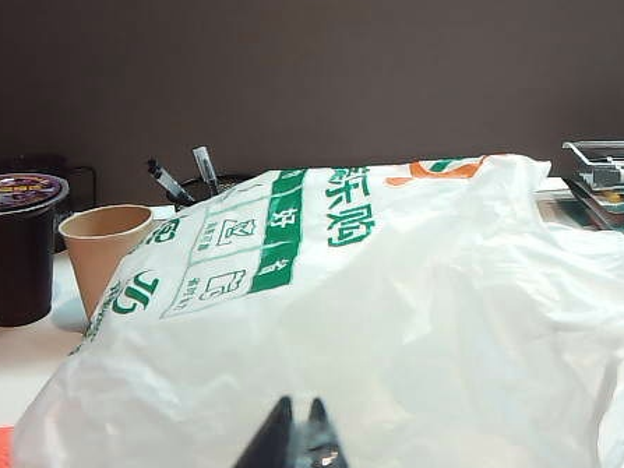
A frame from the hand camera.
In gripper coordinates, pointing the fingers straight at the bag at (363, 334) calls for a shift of 0.9 centimeters right and 12.8 centimeters down.
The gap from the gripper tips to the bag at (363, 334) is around 19.9 centimeters.
